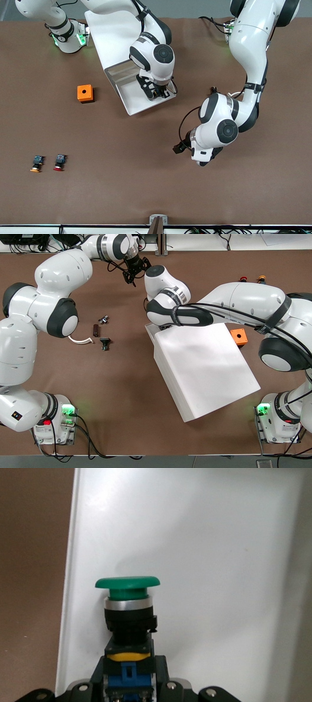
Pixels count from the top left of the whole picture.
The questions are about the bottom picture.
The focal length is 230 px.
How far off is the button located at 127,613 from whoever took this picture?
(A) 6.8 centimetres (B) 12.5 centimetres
(B) 12.5 centimetres
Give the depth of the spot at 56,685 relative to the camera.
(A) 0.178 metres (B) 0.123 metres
(A) 0.178 metres
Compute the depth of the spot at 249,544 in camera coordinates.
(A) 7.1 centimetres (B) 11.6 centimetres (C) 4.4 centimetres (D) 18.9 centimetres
(D) 18.9 centimetres
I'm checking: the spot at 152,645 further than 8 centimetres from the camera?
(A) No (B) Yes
(B) Yes
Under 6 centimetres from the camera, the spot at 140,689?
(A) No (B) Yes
(A) No
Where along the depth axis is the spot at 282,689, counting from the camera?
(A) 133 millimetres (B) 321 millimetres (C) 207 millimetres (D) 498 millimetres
(C) 207 millimetres
